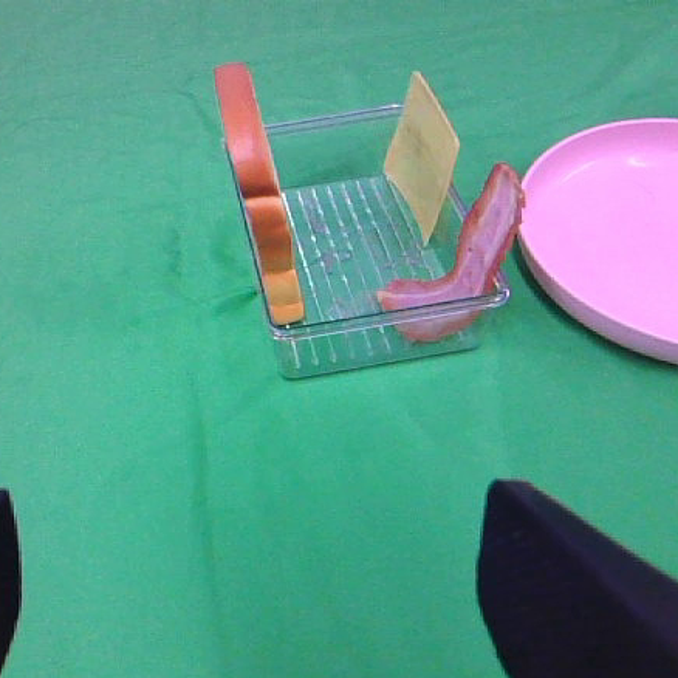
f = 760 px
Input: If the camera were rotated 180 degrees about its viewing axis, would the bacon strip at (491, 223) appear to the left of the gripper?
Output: yes
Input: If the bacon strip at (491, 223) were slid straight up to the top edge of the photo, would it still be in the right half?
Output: yes
